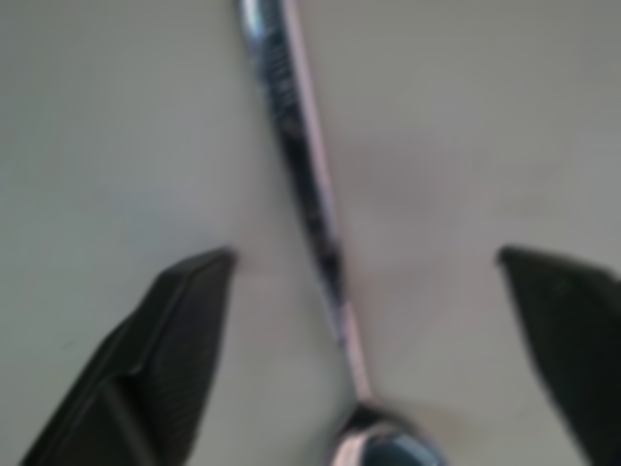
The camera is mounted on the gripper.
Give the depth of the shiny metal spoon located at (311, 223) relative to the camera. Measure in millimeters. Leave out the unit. 104
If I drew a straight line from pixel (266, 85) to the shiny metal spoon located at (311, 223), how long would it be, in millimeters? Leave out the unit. 37
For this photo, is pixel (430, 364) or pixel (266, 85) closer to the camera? pixel (266, 85)
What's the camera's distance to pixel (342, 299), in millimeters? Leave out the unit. 113
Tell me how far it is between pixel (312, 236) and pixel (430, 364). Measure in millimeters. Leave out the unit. 60
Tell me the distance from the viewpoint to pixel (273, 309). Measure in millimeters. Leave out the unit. 110
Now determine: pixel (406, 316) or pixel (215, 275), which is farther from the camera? pixel (406, 316)
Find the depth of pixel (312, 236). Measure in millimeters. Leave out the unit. 106
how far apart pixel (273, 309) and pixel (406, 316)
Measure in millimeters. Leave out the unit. 41
